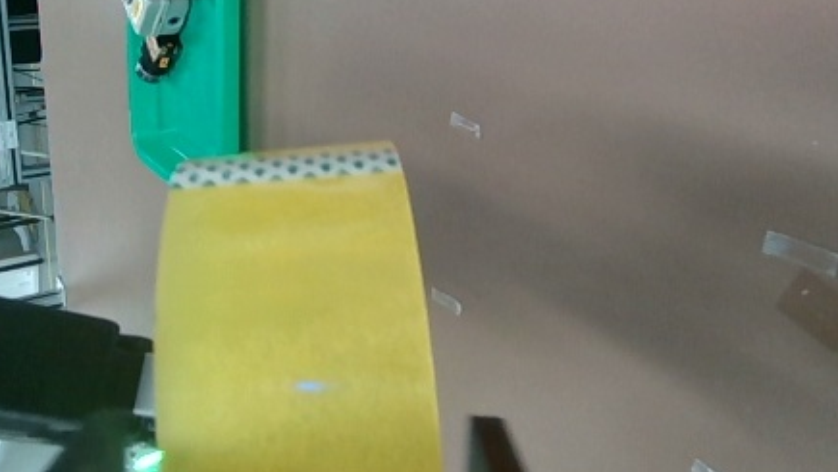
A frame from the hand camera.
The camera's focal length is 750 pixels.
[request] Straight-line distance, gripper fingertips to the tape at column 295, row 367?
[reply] Approximately 3.0 cm.
